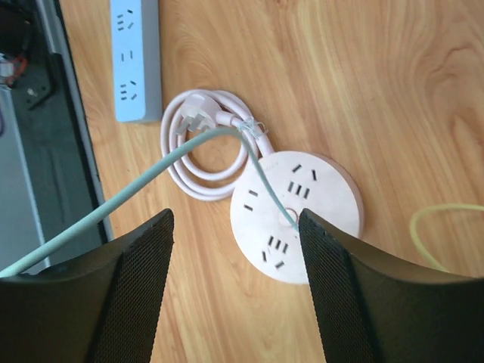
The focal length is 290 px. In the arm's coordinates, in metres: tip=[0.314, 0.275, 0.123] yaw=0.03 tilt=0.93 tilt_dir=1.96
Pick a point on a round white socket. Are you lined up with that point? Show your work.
Round white socket: at (306, 181)
Where the gripper would land if lowered vertically: (282, 205)
Gap right in the picture ≈ 0.018 m
Gap up in the picture ≈ 0.018 m
Picture right, in the arm's axes = (cos(yaw), sin(yaw)) = (cos(0.03), sin(0.03)) = (1.000, 0.030)
Picture up, in the arm's axes = (-sin(yaw), cos(yaw)) = (-0.030, 1.000)
Move = gap right · picture right + gap up · picture up = 0.018 · (1.000, 0.030) + 0.018 · (-0.030, 1.000) = (0.017, 0.019) m
Goal = tip + move = (0.314, 0.275) + (0.017, 0.019) = (0.331, 0.294) m
Distance to move = √(0.017² + 0.019²) = 0.025 m
Lined up (within 0.02 m)? 0.025 ≥ 0.02, so no
